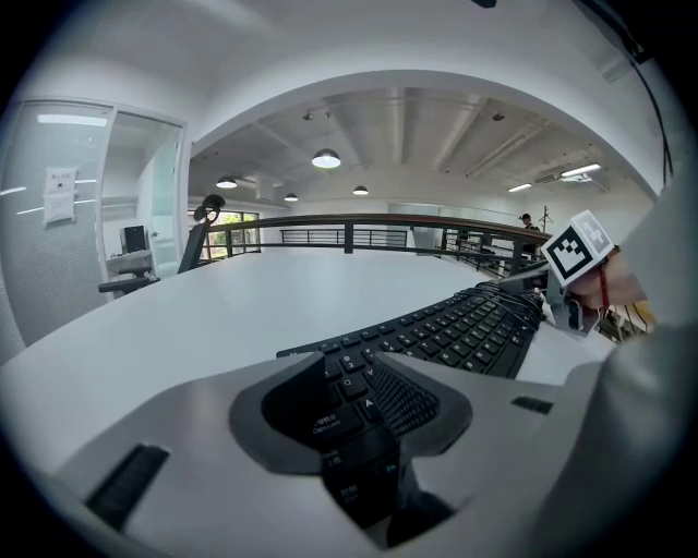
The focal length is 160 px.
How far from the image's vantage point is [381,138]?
3.69m

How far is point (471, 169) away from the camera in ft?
13.70

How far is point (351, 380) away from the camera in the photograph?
10.7 cm

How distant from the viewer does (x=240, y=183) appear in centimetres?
380.7

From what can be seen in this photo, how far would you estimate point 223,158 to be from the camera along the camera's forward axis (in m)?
3.23

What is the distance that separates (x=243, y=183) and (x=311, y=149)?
213.8cm

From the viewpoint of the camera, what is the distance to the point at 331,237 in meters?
6.85

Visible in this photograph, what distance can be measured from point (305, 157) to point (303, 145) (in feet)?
2.05

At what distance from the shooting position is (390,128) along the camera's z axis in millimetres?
3177

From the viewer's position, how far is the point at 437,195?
5.39 m

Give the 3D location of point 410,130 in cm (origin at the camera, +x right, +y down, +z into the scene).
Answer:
(157.6, -365.3, 318.5)

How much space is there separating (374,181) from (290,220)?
566.6 centimetres

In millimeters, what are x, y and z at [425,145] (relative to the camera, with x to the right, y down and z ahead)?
(2268, -3791, 3787)

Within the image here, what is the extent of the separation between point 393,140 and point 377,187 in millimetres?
2064

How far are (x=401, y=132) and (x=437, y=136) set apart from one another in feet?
3.37

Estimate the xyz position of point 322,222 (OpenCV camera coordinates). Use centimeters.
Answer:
(-16.9, -35.5, 106.5)

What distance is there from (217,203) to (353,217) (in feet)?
2.77

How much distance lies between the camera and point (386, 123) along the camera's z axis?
3020mm
